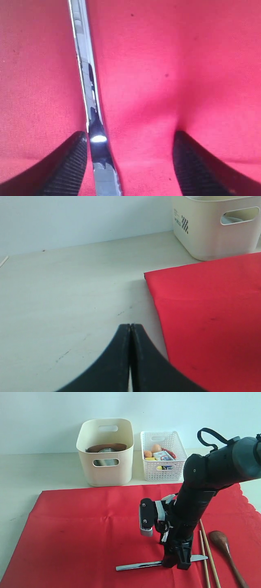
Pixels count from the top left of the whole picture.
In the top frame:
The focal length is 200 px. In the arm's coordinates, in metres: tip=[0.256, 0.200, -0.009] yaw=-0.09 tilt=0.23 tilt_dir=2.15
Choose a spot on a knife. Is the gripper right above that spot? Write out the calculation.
Knife: at (91, 102)
Where the gripper would land: (132, 144)
Error right in the picture ≈ -0.025 m
Error up in the picture ≈ 0.025 m
Picture right, in the arm's axes = (cos(yaw), sin(yaw)) = (cos(-0.09), sin(-0.09)) = (0.996, -0.090)
Picture up, in the arm's axes = (-sin(yaw), cos(yaw)) = (0.090, 0.996)
Move = error right × picture right + error up × picture up = -0.025 × (0.996, -0.090) + 0.025 × (0.090, 0.996) = (-0.023, 0.027) m
Target = tip + move = (0.256, 0.200) + (-0.023, 0.027) = (0.233, 0.227) m
Length of the move = √((-0.023)² + 0.027²) = 0.035 m
Lined up (within 0.02 m)? 0.035 ≥ 0.02, so no
